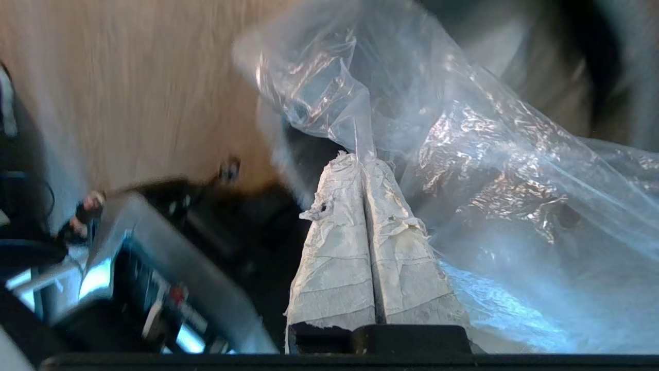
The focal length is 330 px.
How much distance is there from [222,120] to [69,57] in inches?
24.37

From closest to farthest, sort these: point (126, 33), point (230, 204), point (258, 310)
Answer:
point (258, 310), point (230, 204), point (126, 33)

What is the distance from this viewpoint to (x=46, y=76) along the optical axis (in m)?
1.058

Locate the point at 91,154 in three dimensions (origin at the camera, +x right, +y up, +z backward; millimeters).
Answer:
(-776, 98, -1067)

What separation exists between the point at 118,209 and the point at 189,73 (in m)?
0.333

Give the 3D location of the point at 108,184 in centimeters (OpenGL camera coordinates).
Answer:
(-72.2, 0.3, -106.7)

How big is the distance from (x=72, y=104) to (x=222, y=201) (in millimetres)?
822

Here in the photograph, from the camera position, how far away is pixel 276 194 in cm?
62.4

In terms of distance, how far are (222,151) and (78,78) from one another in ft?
1.945

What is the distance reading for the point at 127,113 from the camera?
34.60 inches

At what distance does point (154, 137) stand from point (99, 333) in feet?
1.751

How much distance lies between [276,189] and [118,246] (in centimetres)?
28.7

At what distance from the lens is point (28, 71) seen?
110.9 cm

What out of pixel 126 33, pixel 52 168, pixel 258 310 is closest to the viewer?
pixel 258 310

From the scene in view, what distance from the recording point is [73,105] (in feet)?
3.352

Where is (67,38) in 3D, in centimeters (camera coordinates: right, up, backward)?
(-73.3, 40.7, -91.6)

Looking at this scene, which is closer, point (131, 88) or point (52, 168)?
point (131, 88)

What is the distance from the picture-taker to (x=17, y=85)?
118.9cm

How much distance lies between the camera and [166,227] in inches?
18.42

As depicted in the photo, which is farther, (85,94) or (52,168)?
(52,168)

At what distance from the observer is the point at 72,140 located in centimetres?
110.3

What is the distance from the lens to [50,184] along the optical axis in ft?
4.313

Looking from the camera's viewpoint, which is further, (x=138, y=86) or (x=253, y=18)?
(x=138, y=86)
